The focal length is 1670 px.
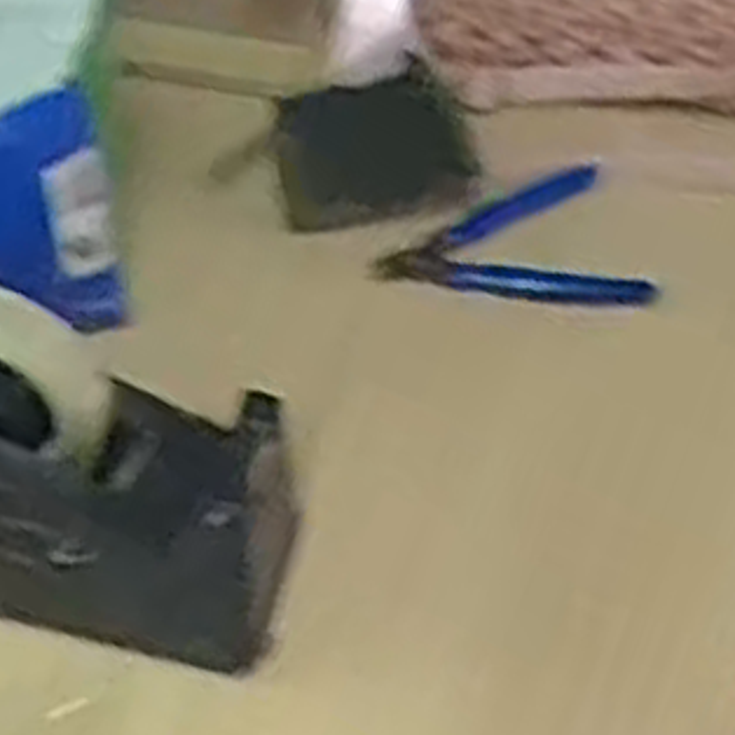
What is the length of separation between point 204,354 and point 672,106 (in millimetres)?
281

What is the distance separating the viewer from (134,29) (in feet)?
2.82

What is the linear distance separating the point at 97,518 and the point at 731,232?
1.202 feet

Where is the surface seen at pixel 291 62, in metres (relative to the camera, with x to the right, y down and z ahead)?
(-0.042, -0.167, 0.906)

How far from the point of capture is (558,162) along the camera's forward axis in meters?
0.84

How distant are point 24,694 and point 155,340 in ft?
0.64

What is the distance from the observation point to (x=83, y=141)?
2.182 feet

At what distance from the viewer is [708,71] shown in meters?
0.85

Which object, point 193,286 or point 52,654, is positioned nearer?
point 52,654

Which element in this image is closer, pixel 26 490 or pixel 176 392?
pixel 26 490

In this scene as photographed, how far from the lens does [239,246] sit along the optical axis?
0.79 meters

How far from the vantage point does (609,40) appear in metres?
0.86

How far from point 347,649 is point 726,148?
347 millimetres

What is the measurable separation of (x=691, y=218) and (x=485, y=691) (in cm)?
27.3

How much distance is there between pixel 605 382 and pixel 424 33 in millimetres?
232

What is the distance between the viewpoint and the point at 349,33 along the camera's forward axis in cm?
92.8

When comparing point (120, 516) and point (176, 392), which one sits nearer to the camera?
point (120, 516)

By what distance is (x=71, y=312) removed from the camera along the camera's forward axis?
72.4cm

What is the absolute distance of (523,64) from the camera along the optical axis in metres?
0.89

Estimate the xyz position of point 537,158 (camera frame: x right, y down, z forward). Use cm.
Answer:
(8.4, -10.5, 84.9)

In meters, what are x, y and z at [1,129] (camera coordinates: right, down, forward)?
(-0.139, -0.091, 0.624)
